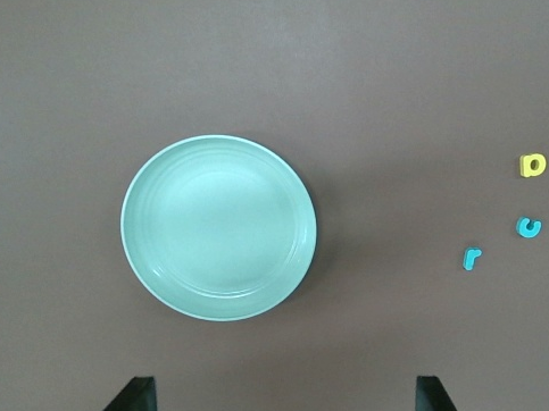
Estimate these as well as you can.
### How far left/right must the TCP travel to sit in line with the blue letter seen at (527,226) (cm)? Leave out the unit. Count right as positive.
25

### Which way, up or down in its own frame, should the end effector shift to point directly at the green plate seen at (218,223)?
up

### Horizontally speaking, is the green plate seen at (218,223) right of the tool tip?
no

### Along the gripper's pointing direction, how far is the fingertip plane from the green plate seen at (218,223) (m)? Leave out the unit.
0.31

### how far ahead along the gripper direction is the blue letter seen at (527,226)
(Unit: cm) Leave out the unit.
33

